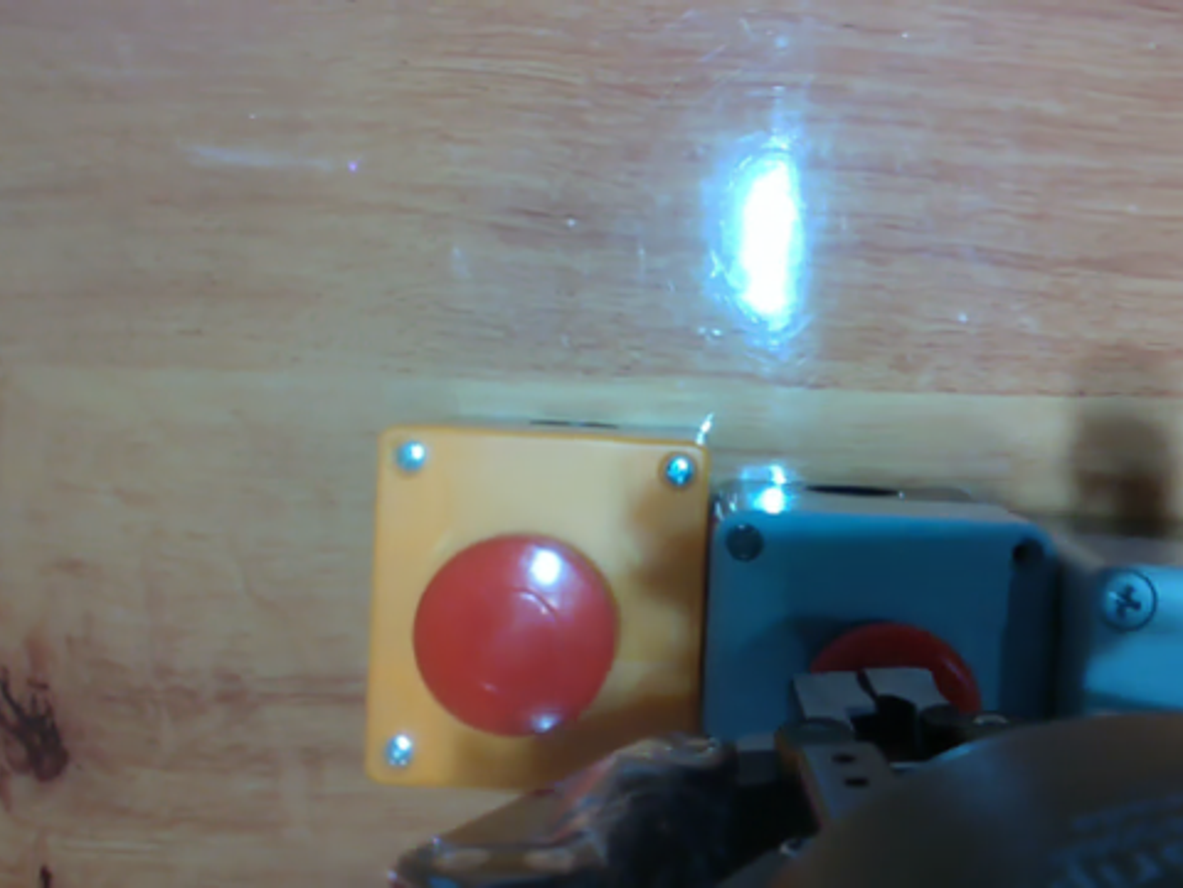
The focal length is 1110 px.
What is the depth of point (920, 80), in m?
0.293
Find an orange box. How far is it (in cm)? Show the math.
Location: (536, 664)
Opposite edges: (374, 600), (701, 615)
Size in pixels = sqrt((701 - 374)^2 + (615 - 600)^2) = 327 px
Actual size: about 7.1 cm
Depth = focal length * actual size / size in pixels = 1110 * 7.1 / 327 = 24.1 cm
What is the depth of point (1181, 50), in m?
0.289
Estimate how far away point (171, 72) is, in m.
0.301
